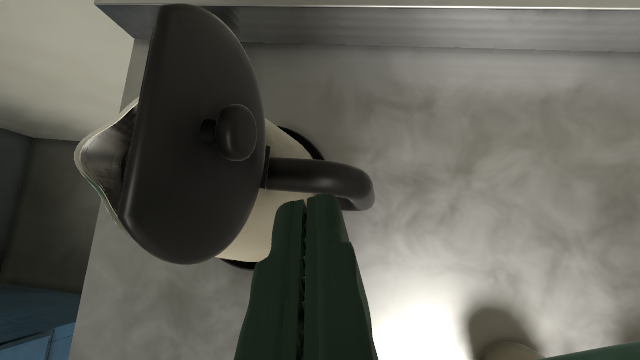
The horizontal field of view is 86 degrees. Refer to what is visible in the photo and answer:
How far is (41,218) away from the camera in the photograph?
146.9 cm

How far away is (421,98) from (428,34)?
0.076 meters

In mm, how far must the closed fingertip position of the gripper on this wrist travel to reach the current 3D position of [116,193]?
185

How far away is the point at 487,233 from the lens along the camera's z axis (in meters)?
0.401

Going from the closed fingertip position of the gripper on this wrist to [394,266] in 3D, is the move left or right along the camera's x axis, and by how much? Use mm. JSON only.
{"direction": "right", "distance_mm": 92}

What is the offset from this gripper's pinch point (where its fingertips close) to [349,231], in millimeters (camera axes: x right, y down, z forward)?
(39, 55, 276)

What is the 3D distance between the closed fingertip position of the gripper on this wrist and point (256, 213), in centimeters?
10.7

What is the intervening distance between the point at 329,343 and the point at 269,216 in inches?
8.03

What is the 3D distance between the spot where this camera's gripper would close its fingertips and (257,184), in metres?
0.069

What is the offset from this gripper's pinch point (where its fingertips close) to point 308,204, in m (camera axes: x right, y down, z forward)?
(-0.001, 0.001, -0.027)

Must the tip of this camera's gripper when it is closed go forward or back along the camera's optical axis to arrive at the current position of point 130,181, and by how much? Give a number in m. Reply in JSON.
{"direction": "back", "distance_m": 0.025}

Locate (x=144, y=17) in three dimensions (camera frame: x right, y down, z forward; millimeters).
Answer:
(-229, -212, 450)

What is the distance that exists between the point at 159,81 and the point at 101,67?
2.375 feet

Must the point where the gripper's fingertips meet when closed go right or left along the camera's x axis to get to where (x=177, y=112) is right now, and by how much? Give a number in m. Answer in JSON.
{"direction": "left", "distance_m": 0.053}

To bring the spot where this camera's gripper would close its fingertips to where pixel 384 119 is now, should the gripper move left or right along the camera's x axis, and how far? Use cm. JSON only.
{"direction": "right", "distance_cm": 8.6}

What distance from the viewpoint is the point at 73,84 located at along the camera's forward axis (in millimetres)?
822

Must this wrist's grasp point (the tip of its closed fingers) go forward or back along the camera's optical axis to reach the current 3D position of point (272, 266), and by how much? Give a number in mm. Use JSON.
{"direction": "back", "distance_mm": 54}

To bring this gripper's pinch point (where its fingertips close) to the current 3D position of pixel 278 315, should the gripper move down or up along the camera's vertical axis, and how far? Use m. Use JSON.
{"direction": "down", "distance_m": 0.022}

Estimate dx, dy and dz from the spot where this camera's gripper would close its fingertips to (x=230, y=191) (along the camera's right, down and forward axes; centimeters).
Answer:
(-4.2, -0.2, 2.6)

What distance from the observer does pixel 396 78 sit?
447 millimetres
